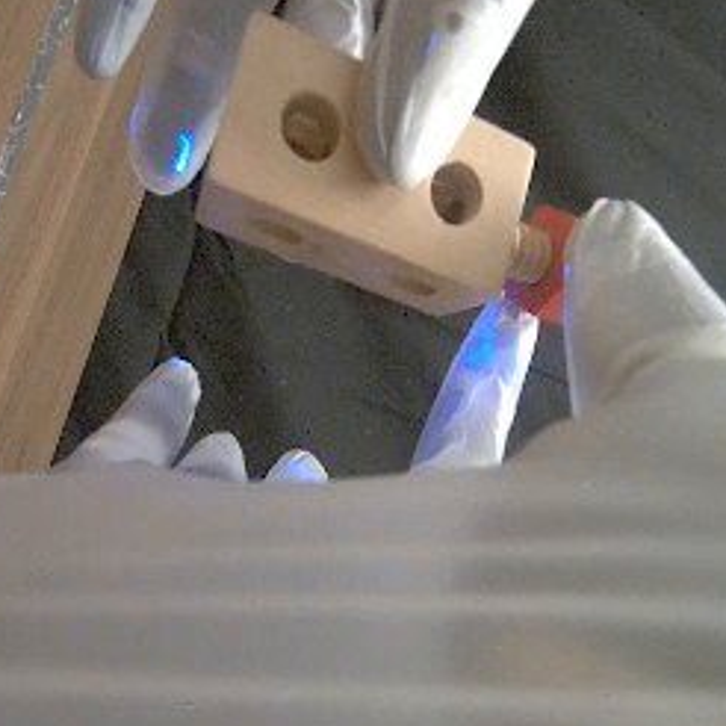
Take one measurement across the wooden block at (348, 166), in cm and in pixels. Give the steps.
True span: about 5.6 cm
Endpoints: (226, 118), (513, 233)
Span in pixels = sqrt((513 - 226)^2 + (233 - 118)^2) = 309 px
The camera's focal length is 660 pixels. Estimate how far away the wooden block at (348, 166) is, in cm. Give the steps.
Depth = focal length * true span / span in pixels = 660 * 5.6 / 309 = 12.0 cm
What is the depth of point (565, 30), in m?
0.685
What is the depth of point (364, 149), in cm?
11.9
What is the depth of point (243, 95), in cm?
11.7
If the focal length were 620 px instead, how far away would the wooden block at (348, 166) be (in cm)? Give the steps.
Depth = focal length * true span / span in pixels = 620 * 5.6 / 309 = 11.2 cm
